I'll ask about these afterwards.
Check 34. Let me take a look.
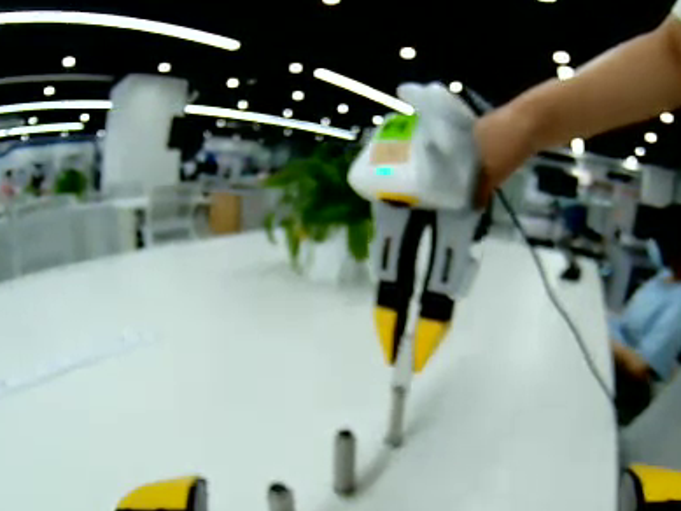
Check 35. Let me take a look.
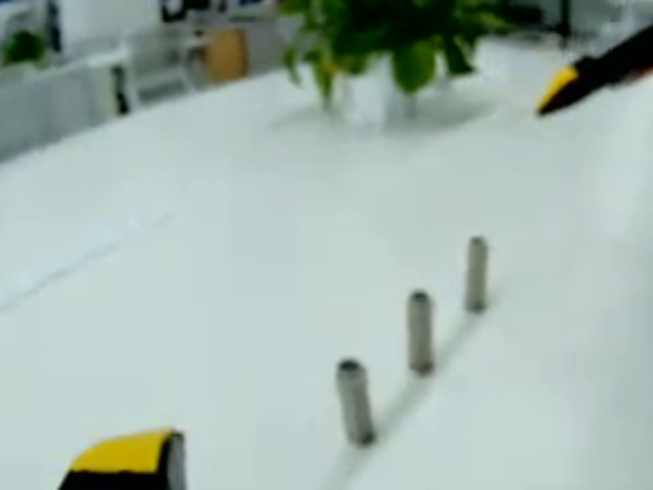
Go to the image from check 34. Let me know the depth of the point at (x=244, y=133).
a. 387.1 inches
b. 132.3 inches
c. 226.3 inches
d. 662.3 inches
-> c.
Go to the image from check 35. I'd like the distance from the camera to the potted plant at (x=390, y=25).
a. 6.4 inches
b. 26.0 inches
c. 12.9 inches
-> b.
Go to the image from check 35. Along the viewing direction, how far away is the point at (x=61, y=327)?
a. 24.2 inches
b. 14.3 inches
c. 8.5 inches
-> b.
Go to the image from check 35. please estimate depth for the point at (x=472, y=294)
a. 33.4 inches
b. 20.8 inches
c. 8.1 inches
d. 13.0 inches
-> d.
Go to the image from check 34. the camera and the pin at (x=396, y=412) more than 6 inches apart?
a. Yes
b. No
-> a.
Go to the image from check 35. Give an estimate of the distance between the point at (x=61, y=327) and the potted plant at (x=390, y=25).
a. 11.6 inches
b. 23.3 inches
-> b.
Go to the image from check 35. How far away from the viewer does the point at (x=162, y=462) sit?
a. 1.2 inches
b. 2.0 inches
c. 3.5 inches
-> c.
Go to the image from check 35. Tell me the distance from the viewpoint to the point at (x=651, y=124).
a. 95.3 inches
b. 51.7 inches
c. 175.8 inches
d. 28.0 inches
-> d.
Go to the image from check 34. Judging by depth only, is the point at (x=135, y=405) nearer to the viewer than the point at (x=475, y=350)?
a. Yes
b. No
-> a.
